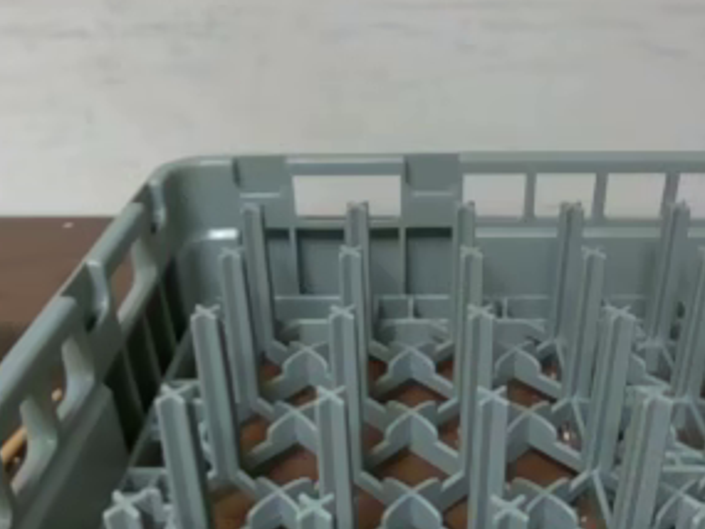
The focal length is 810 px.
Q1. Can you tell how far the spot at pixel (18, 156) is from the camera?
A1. 62.3 centimeters

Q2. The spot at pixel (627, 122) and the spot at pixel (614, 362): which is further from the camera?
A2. the spot at pixel (627, 122)

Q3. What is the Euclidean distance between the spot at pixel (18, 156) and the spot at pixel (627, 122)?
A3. 44.7 centimeters

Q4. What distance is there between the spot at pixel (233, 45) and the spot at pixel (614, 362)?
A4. 36.4 centimeters

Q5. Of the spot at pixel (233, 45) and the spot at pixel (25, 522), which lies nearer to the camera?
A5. the spot at pixel (25, 522)

